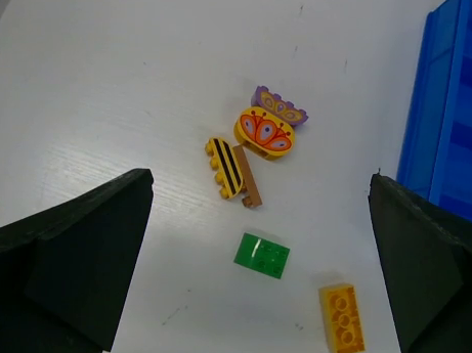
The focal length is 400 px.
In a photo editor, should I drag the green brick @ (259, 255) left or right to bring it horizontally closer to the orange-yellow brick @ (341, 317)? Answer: Right.
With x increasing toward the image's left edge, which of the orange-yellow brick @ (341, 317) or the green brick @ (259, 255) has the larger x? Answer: The green brick.
